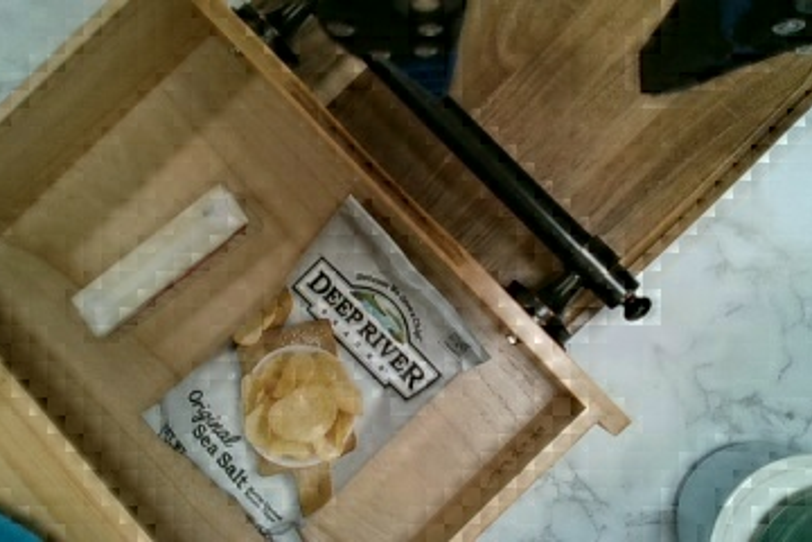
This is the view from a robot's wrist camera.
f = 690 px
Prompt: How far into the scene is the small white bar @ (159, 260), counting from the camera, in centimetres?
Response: I'd say 43.1cm.

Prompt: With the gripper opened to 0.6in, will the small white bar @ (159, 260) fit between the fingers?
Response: Nope

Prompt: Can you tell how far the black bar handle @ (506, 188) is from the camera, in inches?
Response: Roughly 15.4in from the viewpoint.

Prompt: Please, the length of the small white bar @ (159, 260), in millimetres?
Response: My estimate is 121mm.

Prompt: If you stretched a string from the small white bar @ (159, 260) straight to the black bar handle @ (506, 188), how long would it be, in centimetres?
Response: Looks like 21.7cm.

